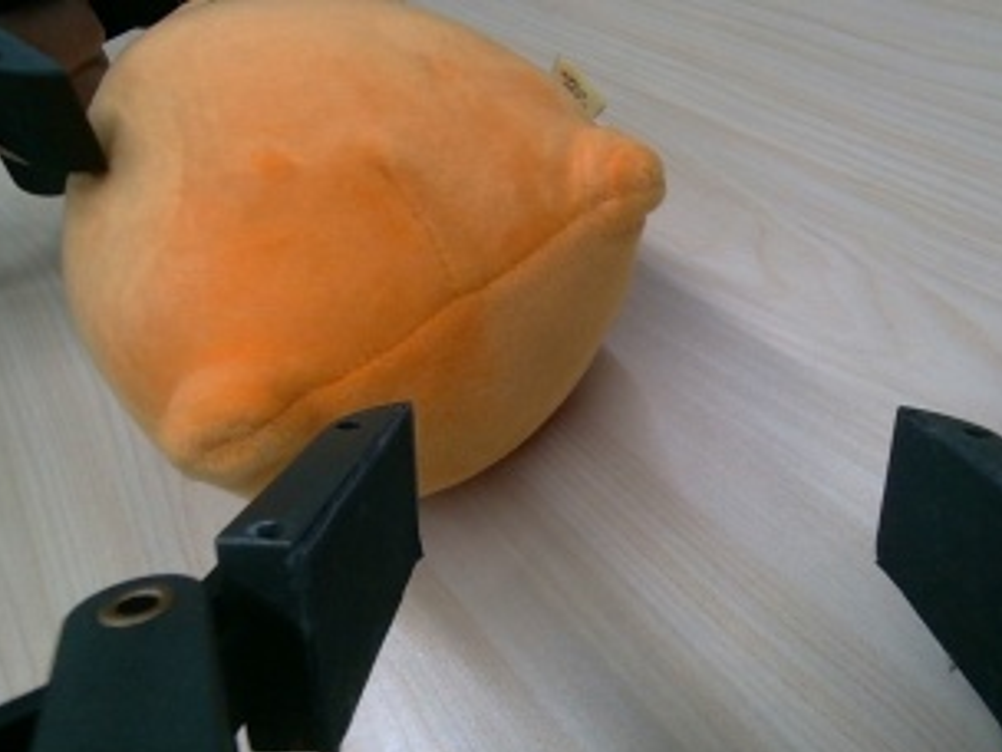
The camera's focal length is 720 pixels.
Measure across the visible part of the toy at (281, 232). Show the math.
Physical size ≈ 10.6 cm
Edge pixels: (111, 167), (594, 354)
Size in the image = sqrt((594 - 111)^2 + (354 - 167)^2) = 518 px
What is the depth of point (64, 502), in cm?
21.9
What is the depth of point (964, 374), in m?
0.183
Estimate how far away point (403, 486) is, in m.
0.094
